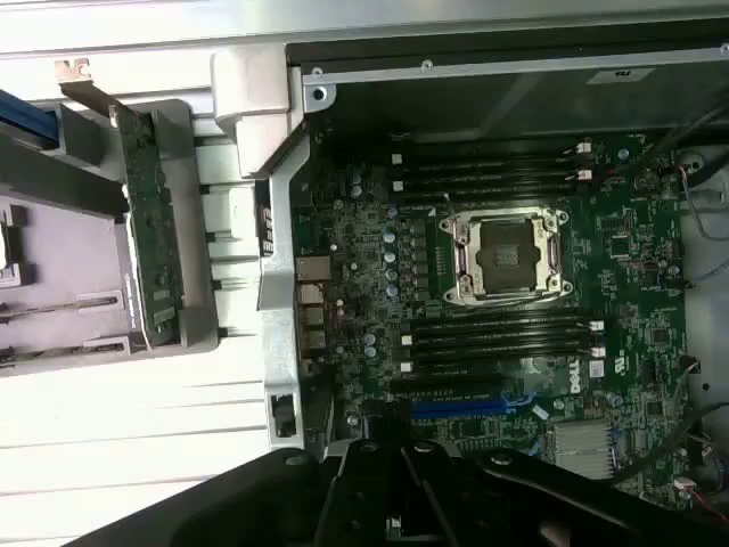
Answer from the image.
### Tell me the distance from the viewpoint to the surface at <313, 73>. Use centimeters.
20.4 centimeters.

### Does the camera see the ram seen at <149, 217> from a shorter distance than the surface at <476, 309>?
Yes

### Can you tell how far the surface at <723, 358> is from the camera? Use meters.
Estimated at 0.376 meters.

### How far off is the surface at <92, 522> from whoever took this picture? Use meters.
That's 0.372 meters.

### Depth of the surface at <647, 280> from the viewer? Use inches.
It's 14.1 inches away.

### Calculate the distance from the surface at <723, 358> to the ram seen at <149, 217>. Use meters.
My estimate is 0.472 meters.

